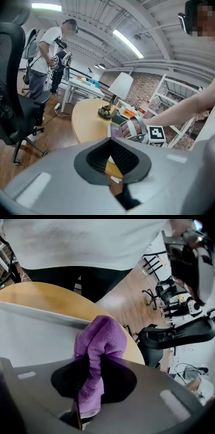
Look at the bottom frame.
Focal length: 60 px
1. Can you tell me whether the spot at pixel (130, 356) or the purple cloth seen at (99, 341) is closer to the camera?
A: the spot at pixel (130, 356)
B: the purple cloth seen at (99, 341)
B
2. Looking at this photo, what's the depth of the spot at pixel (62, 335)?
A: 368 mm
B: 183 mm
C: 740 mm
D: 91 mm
D
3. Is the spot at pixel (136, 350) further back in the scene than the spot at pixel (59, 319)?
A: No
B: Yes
B
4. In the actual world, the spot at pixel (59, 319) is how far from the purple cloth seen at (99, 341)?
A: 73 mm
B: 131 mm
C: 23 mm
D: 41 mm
A
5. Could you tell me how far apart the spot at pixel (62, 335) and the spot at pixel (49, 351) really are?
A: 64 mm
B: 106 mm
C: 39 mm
C
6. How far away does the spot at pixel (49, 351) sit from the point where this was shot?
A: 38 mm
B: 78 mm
B
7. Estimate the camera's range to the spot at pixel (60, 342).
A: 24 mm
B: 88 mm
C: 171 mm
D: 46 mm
B
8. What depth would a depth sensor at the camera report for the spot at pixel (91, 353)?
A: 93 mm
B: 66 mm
A
